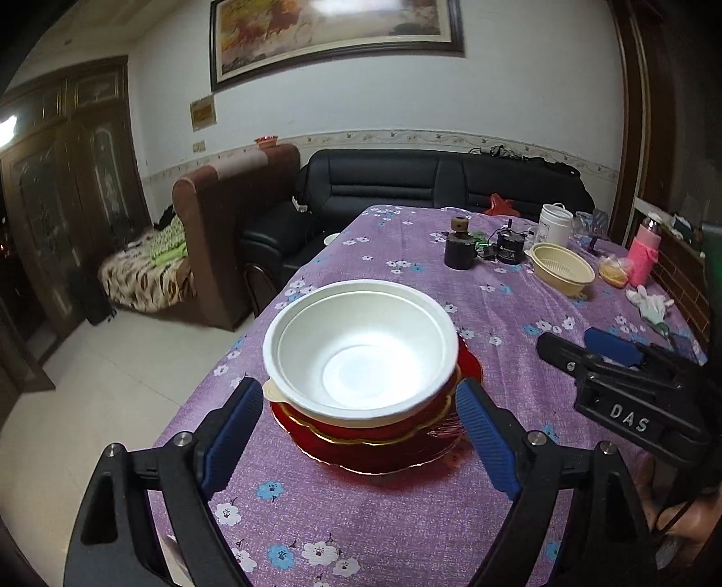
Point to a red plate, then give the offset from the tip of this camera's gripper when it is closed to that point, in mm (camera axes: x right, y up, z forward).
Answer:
(388, 456), offset (22, -79, 54)

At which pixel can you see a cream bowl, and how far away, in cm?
[270,389], 19.7 cm

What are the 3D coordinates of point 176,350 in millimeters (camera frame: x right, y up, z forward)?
(-1136, -281, 1431)

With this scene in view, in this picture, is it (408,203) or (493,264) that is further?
(408,203)

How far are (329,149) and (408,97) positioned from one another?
2.179 feet

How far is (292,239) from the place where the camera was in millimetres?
1411

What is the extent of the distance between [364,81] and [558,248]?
167.6cm

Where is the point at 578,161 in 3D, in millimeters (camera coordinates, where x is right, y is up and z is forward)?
(1486, 974, 1257)

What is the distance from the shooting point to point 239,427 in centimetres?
8.5

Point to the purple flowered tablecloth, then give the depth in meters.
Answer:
[497,298], 0.416 meters

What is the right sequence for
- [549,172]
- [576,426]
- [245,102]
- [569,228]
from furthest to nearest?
[245,102] → [549,172] → [569,228] → [576,426]

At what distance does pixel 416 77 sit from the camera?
4.275ft

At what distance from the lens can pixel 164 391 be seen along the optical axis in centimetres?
118.7

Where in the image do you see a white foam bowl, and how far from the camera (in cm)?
[361, 357], 25.4 cm

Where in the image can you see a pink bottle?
(643, 262)

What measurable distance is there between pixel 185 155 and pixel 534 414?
3006mm

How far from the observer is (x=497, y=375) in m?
0.298

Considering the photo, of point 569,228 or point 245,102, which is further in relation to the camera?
point 245,102

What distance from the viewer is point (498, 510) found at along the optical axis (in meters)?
0.169

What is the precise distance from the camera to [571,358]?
0.127 metres

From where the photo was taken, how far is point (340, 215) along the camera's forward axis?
1.577 meters

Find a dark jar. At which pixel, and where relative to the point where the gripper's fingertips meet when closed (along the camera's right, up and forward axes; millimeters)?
(459,251), offset (184, 133, 353)

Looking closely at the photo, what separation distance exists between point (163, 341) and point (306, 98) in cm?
193.6
